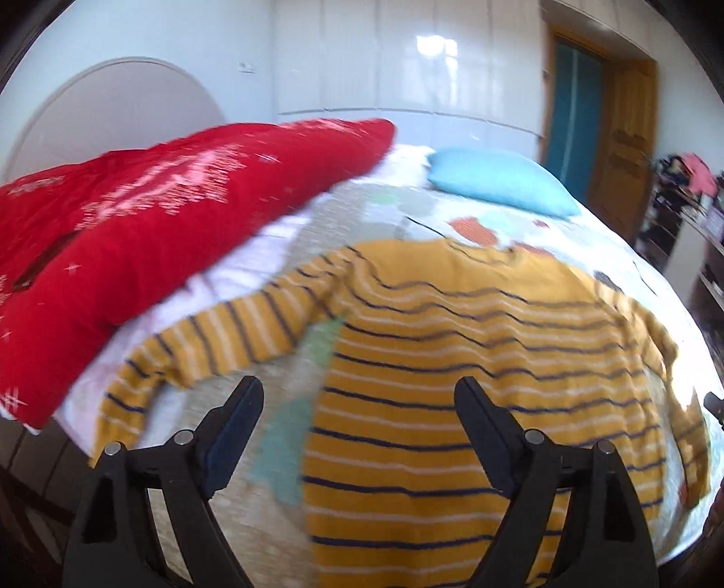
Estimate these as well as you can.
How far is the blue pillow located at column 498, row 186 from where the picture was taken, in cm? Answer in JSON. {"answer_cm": 56.4}
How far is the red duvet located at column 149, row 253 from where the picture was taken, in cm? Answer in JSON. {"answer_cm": 28.2}
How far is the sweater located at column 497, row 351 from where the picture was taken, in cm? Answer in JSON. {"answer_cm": 25.3}
